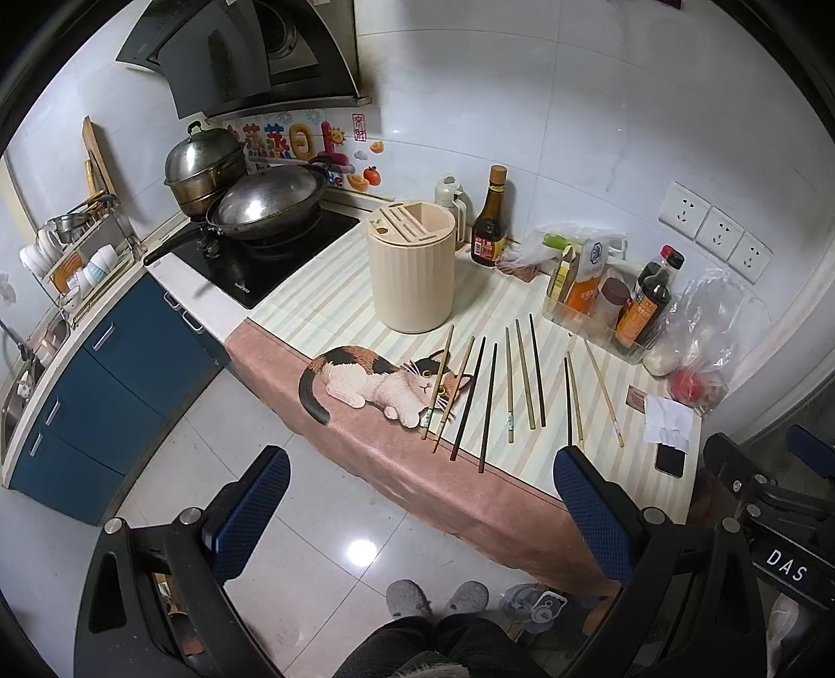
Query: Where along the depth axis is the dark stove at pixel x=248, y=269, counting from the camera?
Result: The camera's distance to the dark stove at pixel x=248, y=269 comes out to 746 mm.
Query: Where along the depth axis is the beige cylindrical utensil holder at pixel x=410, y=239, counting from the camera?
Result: The camera's distance to the beige cylindrical utensil holder at pixel x=410, y=239 comes out to 465 mm.
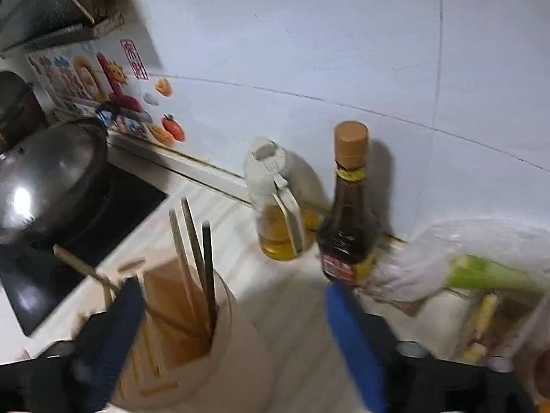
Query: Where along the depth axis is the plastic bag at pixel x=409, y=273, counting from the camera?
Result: The camera's distance to the plastic bag at pixel x=409, y=273 comes out to 369 mm.
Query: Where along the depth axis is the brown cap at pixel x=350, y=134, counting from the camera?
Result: The camera's distance to the brown cap at pixel x=350, y=134 comes out to 286 mm.
